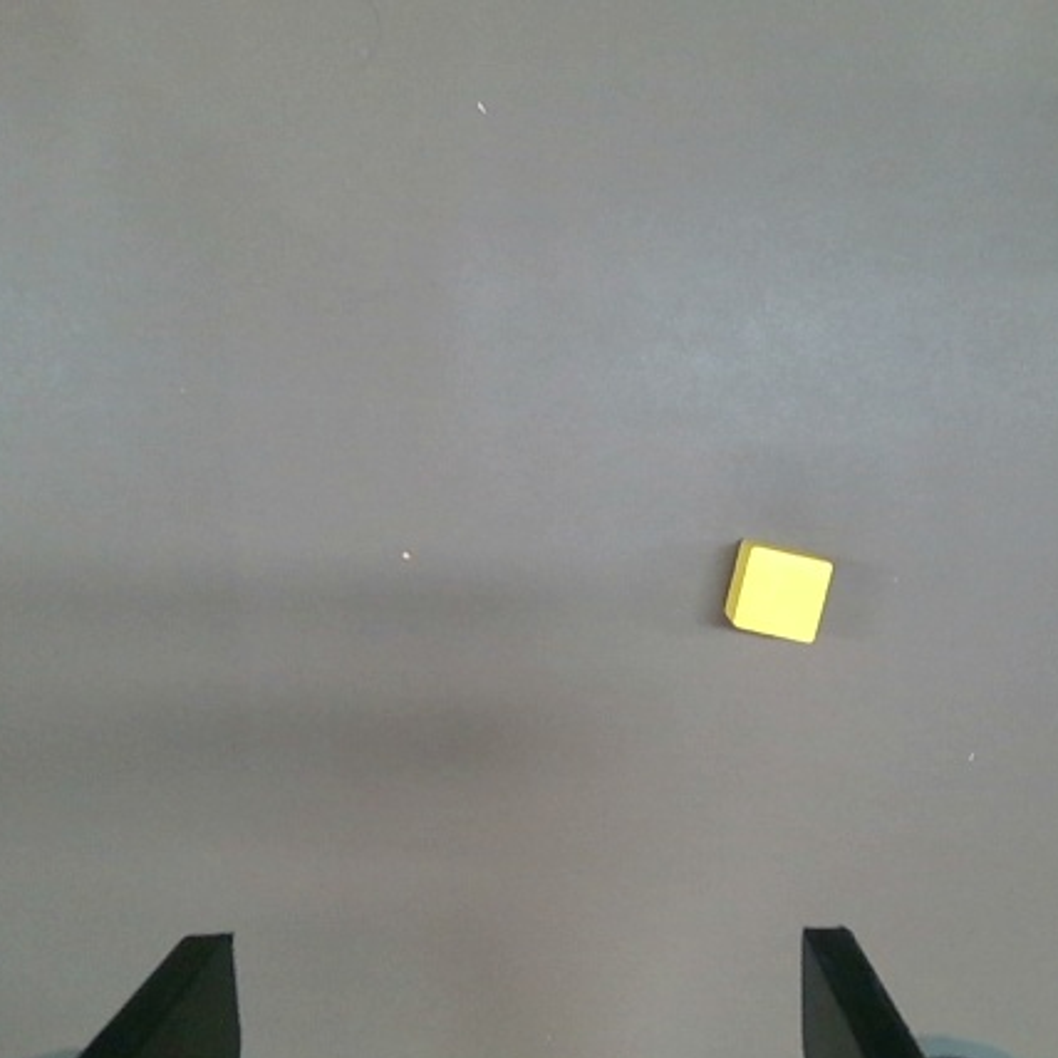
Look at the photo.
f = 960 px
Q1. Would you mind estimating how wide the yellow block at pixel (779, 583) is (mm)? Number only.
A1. 55

